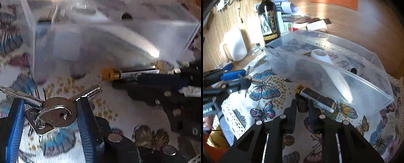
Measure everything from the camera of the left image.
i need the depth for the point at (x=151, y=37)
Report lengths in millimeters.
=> 219 millimeters
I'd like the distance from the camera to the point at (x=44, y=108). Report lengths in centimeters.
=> 11.5 centimeters
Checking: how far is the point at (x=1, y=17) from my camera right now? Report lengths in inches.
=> 9.1 inches
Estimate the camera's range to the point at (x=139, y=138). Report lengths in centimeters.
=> 18.1 centimeters
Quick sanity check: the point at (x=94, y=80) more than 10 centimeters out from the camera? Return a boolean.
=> true
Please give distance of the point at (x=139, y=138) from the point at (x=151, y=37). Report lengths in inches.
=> 4.7 inches
